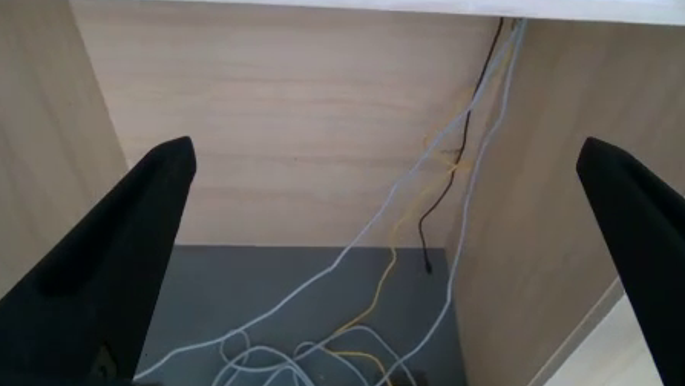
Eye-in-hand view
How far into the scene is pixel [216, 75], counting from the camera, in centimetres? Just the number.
90.0

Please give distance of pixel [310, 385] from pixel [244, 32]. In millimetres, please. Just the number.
722

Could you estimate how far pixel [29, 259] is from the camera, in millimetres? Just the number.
733

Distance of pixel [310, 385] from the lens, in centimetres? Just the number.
108.0

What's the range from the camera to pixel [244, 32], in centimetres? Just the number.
83.8

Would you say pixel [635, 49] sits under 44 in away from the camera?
yes

